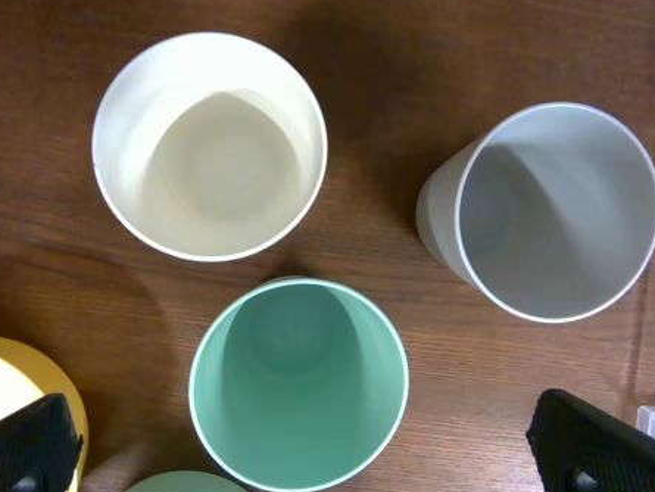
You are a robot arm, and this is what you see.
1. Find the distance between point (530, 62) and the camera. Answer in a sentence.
The depth of point (530, 62) is 253 millimetres.
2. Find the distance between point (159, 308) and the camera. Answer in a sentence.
The depth of point (159, 308) is 243 millimetres.
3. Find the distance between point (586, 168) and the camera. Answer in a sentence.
The depth of point (586, 168) is 199 millimetres.
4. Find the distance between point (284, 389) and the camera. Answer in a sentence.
The depth of point (284, 389) is 239 millimetres.
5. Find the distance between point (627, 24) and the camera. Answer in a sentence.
The depth of point (627, 24) is 256 millimetres.
